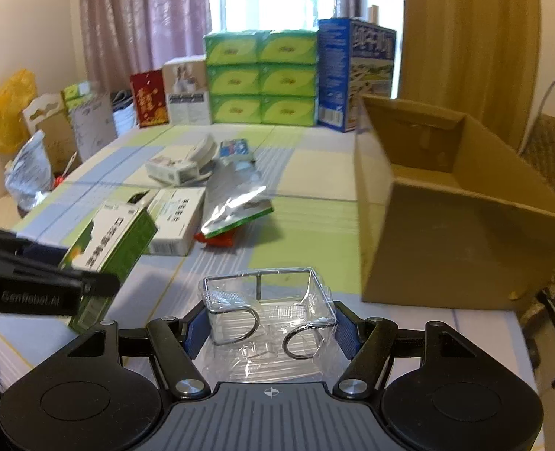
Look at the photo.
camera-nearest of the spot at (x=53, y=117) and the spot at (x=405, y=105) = spot at (x=405, y=105)
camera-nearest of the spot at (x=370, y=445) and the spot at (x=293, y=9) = spot at (x=370, y=445)
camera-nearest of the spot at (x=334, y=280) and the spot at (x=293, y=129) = spot at (x=334, y=280)
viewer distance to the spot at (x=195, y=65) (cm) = 59
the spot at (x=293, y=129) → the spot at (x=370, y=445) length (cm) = 66
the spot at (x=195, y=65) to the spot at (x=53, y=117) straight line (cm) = 88
